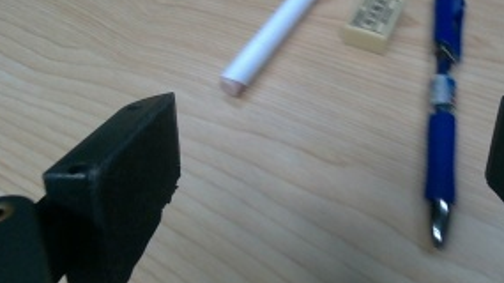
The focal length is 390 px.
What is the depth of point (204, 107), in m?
0.181
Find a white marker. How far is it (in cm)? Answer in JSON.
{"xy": [239, 75], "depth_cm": 17.7}
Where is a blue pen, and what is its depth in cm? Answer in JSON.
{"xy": [450, 0], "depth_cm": 20.1}
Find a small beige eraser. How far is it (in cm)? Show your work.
Position in the image: (366, 32)
Opposite edges: (355, 13), (392, 29)
Apparent span = sqrt((392 - 355)^2 + (29 - 13)^2) = 40 px
Actual span ≈ 2.0 cm
Distance from the camera = focal length * actual span / apparent span = 390 * 2.0 / 40 = 19.5 cm
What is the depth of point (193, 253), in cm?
14.2
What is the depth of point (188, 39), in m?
0.208
